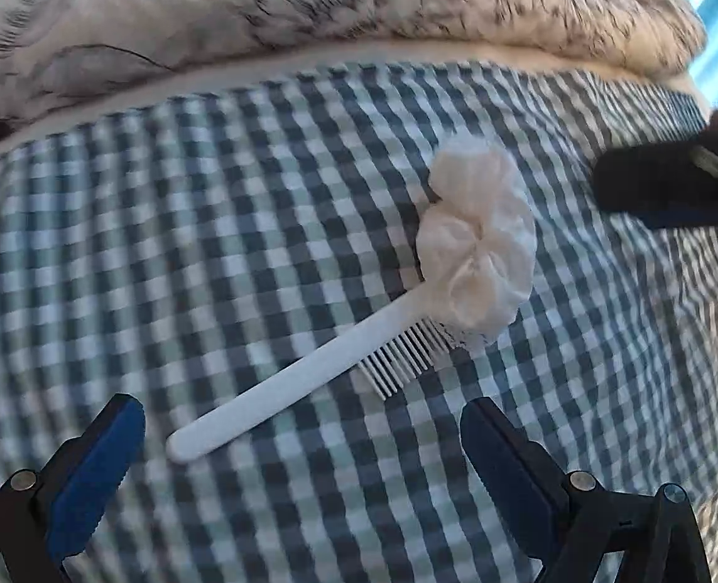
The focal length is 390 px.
Prompt: Judge whether the surface at (195, 185) lies more than 5in away from the camera. Yes or no?
Response: yes

Prompt: Of the two, the surface at (208, 95) and the surface at (500, 317), which one is farther back?
Response: surface at (208, 95)

Prompt: Figure out whether the surface at (367, 543) or the surface at (215, 9) is nearer the camera.
Response: surface at (367, 543)

